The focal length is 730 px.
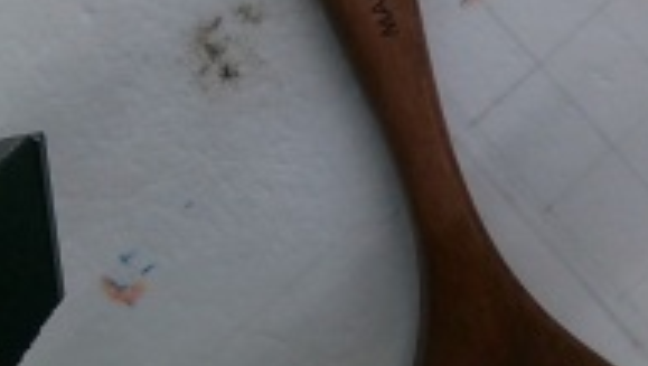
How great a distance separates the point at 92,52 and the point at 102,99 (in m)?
0.010

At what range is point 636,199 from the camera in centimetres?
15.4

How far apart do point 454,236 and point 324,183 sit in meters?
0.029

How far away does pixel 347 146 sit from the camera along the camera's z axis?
151 mm

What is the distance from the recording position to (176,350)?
0.480 ft

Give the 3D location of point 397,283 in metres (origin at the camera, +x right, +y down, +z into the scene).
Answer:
(0.015, 0.020, 0.150)

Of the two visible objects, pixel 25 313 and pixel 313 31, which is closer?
pixel 25 313

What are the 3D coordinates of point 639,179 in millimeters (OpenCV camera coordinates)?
(67, -1, 154)

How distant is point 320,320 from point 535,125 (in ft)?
0.198

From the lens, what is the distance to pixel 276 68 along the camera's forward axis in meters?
0.152

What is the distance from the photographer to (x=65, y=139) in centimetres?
14.8

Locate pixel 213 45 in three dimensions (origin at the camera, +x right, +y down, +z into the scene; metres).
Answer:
(-0.023, -0.029, 0.151)

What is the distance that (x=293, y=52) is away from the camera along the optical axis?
152 millimetres

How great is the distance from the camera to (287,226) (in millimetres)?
149

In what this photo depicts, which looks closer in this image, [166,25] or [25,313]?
[25,313]

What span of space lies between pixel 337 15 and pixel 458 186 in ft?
0.135

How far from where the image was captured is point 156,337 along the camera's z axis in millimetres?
146

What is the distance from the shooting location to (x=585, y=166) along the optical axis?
15.4 centimetres

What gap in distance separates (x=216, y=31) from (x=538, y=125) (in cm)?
7.1
